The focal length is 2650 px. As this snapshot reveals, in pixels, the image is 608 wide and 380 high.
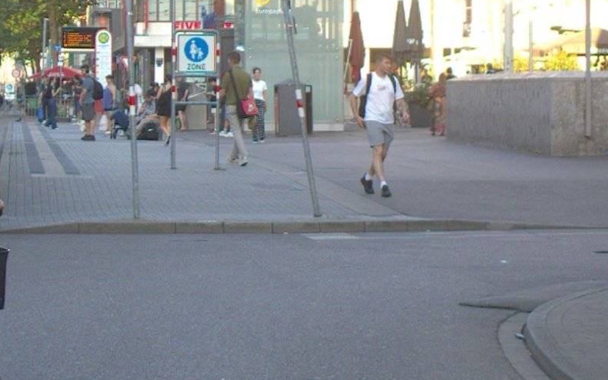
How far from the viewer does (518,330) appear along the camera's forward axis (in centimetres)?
1745

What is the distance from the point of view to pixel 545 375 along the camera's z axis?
14.8 meters

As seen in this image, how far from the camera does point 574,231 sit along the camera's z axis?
95.0ft

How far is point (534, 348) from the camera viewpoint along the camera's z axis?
639 inches

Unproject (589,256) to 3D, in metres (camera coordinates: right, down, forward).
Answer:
(2.60, 0.60, 24.43)

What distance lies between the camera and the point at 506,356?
15760 millimetres

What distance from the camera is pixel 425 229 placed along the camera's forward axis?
28051mm

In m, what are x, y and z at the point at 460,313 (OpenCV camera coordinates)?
(1.08, 0.85, 18.45)

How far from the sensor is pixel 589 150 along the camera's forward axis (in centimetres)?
4679

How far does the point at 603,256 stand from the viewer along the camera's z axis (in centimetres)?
2439

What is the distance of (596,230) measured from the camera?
28.8 metres
